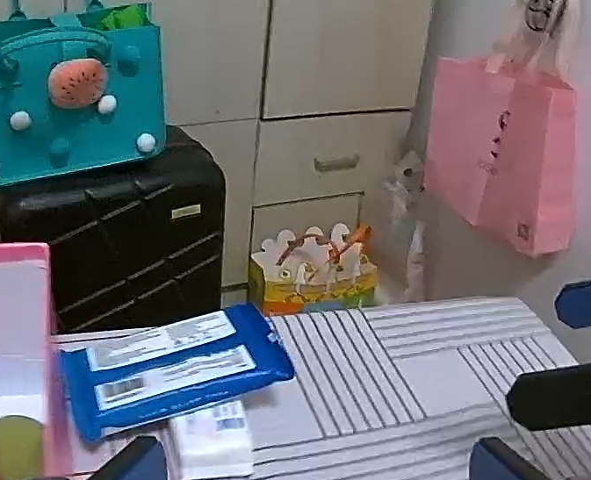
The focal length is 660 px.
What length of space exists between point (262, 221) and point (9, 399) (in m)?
0.960

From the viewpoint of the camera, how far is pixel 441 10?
121.4cm

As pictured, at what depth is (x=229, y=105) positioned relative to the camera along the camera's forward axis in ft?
3.729

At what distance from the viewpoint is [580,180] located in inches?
35.70

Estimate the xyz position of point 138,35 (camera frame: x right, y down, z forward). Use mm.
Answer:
(-204, -269, 812)

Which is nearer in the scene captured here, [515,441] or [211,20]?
[515,441]

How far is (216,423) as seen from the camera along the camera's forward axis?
0.344 metres

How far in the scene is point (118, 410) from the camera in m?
0.328

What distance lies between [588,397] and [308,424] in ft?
0.768

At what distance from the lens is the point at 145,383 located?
34.5cm

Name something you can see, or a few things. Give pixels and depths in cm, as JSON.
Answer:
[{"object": "striped cloth", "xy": [392, 420], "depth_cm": 38.9}, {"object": "blue pack", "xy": [173, 373], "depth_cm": 35.0}, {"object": "green sponge", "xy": [13, 447], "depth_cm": 29.7}, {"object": "small white tissue pack", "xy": [215, 444], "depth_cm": 33.3}, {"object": "pink bag", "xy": [500, 159], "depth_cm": 98.1}, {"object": "teal bag", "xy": [54, 97], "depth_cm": 78.1}]

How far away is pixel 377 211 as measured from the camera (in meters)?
1.340

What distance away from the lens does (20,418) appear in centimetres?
31.5

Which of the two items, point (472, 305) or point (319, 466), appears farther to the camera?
point (472, 305)

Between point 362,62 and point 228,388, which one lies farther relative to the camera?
point 362,62

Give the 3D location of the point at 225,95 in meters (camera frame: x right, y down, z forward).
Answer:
(-0.122, -0.254, 1.122)

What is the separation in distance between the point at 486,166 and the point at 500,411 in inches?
26.44

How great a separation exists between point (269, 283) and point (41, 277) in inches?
37.63
